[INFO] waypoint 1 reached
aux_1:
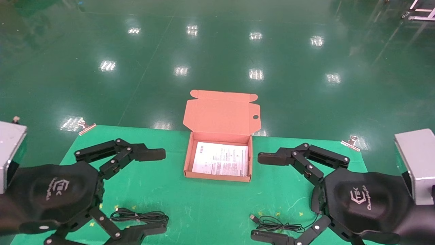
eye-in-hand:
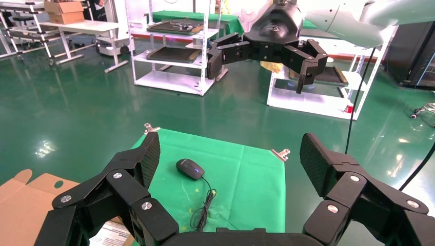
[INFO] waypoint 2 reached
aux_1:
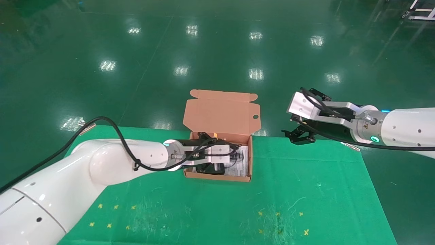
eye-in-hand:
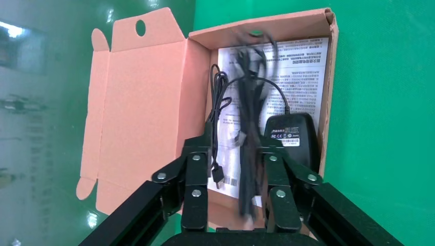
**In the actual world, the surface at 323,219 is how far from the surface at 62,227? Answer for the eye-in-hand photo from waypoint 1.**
It comes to 92 mm.

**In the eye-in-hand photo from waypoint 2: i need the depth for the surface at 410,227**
198 mm from the camera.

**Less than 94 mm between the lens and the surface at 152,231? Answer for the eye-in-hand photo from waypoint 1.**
Yes.

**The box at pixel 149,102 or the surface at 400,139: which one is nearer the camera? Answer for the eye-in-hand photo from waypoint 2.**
Should be the surface at 400,139.

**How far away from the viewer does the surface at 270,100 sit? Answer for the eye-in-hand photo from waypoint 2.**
266 mm, roughly.

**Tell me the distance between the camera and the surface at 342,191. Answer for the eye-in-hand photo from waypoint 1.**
95 mm.

